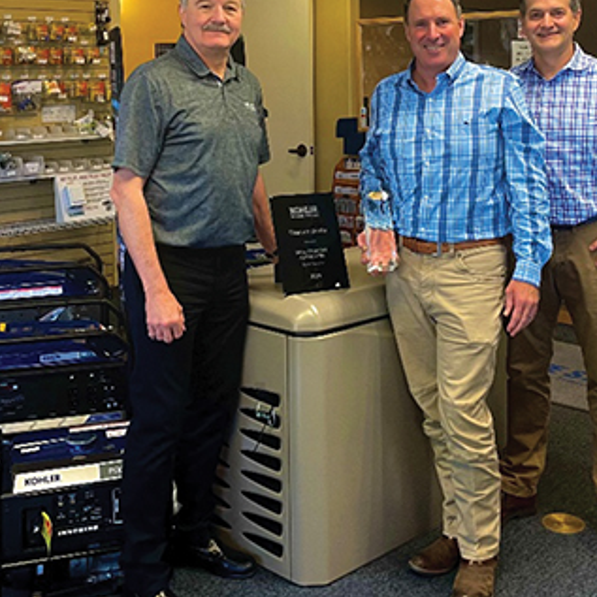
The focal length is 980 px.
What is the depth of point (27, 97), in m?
6.242
